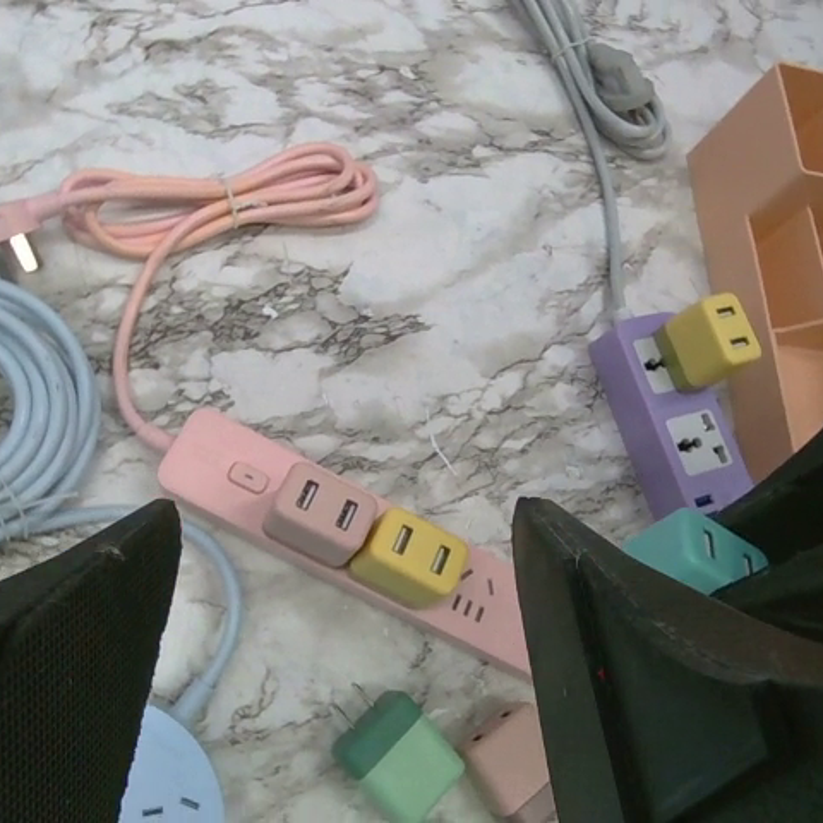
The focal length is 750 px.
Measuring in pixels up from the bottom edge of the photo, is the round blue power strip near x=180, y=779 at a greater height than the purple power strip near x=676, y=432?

No.

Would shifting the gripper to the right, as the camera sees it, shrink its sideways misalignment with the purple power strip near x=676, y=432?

Yes.

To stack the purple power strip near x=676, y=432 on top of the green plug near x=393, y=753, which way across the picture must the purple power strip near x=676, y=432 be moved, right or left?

Left.

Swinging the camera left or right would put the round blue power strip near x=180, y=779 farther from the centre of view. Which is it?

Right.

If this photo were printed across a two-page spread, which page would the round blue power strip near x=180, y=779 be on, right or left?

Left.

